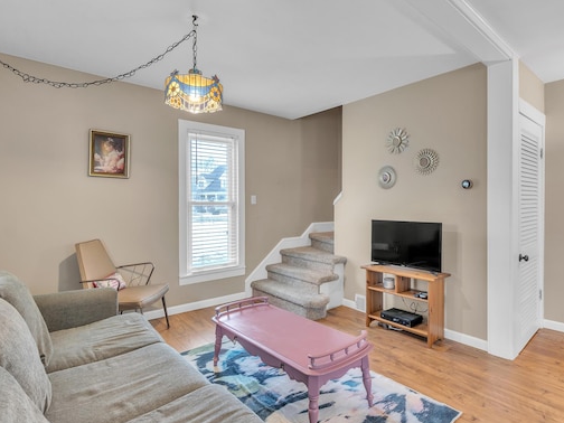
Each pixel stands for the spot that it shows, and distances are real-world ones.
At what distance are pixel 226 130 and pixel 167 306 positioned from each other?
216 centimetres

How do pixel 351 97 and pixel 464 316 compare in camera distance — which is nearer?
pixel 464 316

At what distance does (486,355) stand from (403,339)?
0.69 meters

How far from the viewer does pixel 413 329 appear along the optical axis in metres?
3.01

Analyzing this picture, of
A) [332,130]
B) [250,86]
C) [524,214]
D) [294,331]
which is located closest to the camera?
[294,331]

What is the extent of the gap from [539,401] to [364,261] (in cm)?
205

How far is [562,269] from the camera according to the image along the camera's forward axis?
3.06 metres

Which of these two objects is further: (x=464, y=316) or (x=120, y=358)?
(x=464, y=316)

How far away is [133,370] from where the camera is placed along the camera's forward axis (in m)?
1.81

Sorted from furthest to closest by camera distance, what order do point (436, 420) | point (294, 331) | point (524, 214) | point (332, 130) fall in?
1. point (332, 130)
2. point (524, 214)
3. point (294, 331)
4. point (436, 420)

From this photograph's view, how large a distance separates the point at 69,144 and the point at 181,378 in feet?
8.67

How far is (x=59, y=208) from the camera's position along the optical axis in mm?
3320

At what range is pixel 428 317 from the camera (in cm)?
298

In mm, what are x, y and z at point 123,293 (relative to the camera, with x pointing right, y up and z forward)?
(-1442, -756, 3271)

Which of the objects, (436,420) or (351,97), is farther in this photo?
(351,97)

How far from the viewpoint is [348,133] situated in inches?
159

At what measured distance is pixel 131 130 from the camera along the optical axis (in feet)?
12.0

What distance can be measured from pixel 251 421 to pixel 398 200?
269 centimetres

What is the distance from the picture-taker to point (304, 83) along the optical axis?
3.43 metres

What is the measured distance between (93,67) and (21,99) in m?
0.64

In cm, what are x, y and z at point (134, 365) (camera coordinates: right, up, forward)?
(-77, -81, 188)

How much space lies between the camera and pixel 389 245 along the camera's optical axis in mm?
3326

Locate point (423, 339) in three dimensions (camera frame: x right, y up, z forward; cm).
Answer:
(133, -119, 306)
